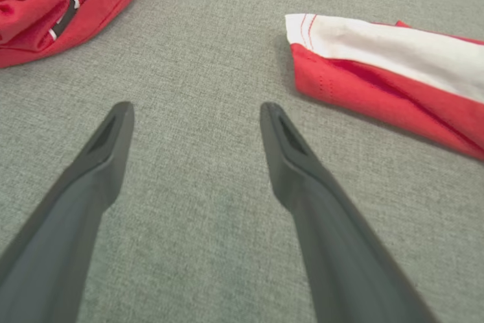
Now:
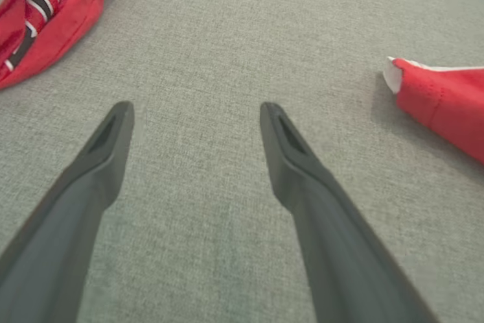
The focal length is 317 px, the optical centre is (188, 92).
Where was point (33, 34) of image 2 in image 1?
[76, 5]
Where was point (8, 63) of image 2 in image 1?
[52, 32]
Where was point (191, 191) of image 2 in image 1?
[230, 164]
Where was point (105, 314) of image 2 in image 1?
[147, 275]
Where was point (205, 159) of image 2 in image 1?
[243, 134]
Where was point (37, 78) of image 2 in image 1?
[78, 49]
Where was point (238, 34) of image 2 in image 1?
[274, 16]
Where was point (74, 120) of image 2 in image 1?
[115, 90]
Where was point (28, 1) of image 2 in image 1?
out of view
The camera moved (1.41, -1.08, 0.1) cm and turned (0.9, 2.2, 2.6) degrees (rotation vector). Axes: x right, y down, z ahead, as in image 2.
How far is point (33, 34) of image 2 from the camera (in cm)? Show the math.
Same point in image 1: (76, 5)
Lens distortion: small
With the camera's turn undone = (76, 5) rotated by (-0.9, -2.2, -2.6) degrees = (59, 15)
Shift in x = 59 - 33 = 26 px
Pixels from centre = 59 - 188 = -129 px
Depth = (focal length * move right - pixels from centre * move ahead) / shift = (317 * 1.41 - (-129) * 0.1) / 26 = (446.97 - (-12.9)) / 26 = 459.87 / 26 = 17.7 cm
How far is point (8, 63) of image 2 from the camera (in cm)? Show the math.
Same point in image 1: (52, 32)
Lens distortion: small
With the camera's turn undone = (52, 32) rotated by (-0.9, -2.2, -2.6) degrees = (35, 43)
Shift in x = 35 - 8 = 27 px
Pixels from centre = 35 - 188 = -153 px
Depth = (focal length * move right - pixels from centre * move ahead) / shift = (317 * 1.41 - (-153) * 0.1) / 27 = (446.97 - (-15.3)) / 27 = 462.27 / 27 = 17.1 cm
